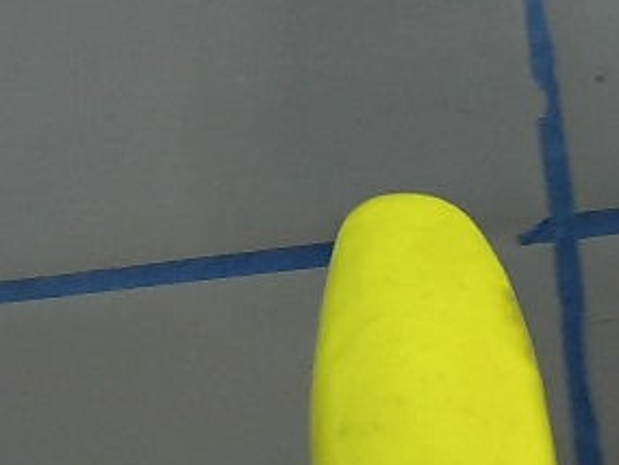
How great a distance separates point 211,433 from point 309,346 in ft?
0.183

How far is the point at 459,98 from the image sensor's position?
1.339 feet

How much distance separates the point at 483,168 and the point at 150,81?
0.517ft

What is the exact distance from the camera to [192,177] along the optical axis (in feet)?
1.452

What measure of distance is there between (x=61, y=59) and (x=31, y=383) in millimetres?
150

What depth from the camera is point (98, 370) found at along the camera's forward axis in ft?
1.451

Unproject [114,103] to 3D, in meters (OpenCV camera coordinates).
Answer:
(-0.089, -0.059, 0.462)

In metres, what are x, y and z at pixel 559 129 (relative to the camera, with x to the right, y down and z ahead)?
(0.098, -0.041, 0.393)

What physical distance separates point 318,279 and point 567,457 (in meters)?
0.122

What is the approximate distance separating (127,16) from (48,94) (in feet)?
0.170

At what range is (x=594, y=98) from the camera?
390mm

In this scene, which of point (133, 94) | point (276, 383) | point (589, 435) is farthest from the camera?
point (133, 94)

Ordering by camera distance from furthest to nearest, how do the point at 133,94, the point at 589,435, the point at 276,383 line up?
the point at 133,94 > the point at 276,383 > the point at 589,435

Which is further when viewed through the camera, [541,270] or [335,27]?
[335,27]

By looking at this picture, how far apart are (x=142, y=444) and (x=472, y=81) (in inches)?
8.12

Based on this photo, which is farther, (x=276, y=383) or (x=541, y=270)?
(x=276, y=383)

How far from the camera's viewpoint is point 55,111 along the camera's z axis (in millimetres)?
471

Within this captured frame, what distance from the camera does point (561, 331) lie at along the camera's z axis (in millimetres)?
380

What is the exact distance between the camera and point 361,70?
0.424 metres

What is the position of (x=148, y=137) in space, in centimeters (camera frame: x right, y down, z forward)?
(-7.2, -4.2, 45.3)

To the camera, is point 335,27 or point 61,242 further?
point 61,242

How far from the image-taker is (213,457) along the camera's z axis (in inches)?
16.48

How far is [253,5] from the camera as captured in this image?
446 mm
